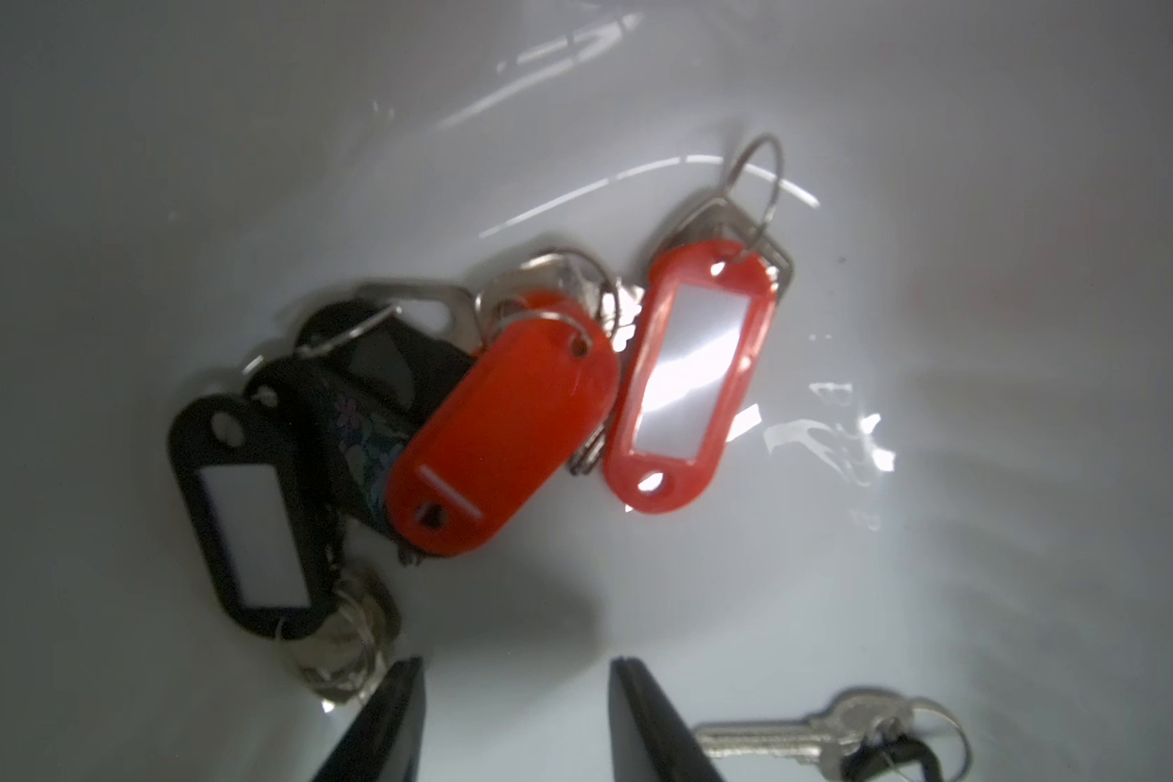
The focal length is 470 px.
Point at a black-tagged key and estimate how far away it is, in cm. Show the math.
Pixel: (256, 498)
Edge pixels: (221, 394), (305, 636)
Span in pixels = sqrt((305 - 221)**2 + (636 - 394)**2) = 256 px
Real span ~ 5.2 cm
Distance = focal length * real span / span in pixels = 470 * 5.2 / 256 = 9.5 cm
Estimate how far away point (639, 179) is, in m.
0.078
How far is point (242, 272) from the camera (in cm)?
8.3
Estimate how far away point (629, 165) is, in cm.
7.8
